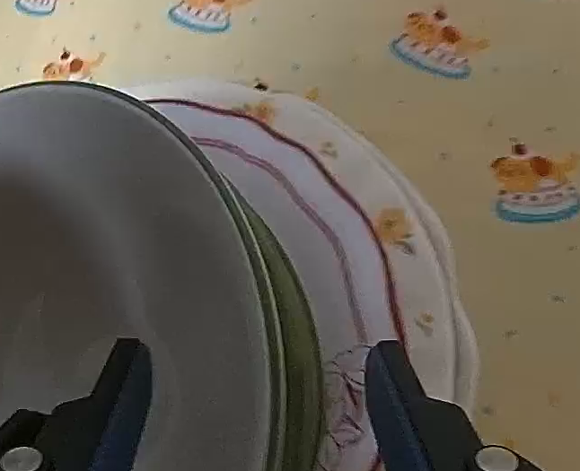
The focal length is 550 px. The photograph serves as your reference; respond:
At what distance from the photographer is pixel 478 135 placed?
0.717ft

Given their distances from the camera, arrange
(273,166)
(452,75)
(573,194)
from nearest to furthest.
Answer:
(273,166)
(573,194)
(452,75)

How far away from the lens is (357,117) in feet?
0.754

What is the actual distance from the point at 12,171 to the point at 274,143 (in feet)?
0.283

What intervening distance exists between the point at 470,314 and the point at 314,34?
0.466 ft

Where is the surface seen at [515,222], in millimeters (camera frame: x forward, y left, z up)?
(207, -90, 4)

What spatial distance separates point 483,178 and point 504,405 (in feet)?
0.294

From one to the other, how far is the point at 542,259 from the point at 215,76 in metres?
0.165

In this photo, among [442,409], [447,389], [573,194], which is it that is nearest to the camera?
[442,409]

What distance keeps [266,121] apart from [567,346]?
0.467 ft

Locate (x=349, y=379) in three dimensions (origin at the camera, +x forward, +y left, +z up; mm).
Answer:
(159, -18, -42)

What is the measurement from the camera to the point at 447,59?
9.04 inches

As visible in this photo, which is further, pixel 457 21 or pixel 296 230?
pixel 457 21

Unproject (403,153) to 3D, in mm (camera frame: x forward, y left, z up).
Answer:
(222, -47, 33)

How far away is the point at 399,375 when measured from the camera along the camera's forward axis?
4.03 inches

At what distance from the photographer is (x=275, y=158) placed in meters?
0.178

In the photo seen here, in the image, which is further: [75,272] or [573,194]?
[573,194]

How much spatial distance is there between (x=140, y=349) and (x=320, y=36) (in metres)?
0.183

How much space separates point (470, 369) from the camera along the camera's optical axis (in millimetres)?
162

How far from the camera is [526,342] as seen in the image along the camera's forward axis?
0.195 metres

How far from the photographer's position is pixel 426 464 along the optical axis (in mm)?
80

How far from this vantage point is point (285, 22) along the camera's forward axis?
24.9cm

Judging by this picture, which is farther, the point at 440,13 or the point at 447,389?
the point at 440,13
